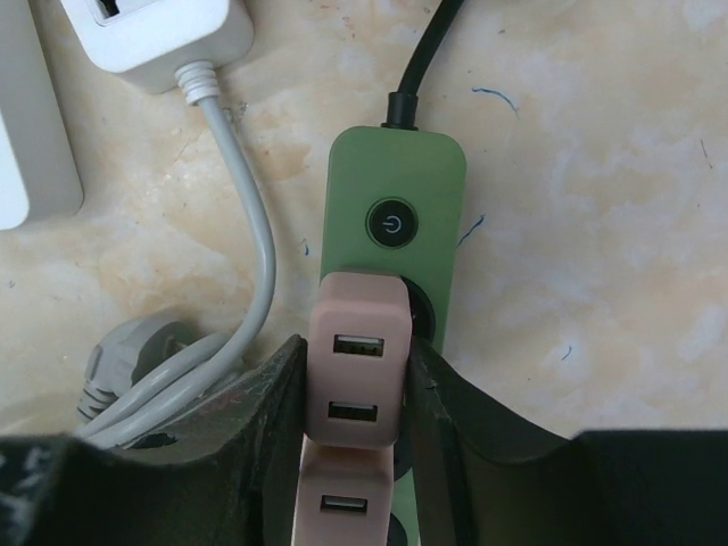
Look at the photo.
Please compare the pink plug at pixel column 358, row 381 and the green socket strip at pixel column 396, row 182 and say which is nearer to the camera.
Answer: the pink plug
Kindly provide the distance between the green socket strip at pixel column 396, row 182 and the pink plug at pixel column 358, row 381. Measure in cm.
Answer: 6.9 centimeters
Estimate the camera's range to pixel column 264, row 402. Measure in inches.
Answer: 3.6 inches
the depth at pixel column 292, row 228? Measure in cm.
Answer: 19.4 centimeters
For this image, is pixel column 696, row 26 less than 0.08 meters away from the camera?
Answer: no
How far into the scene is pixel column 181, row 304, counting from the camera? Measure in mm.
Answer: 200 millimeters
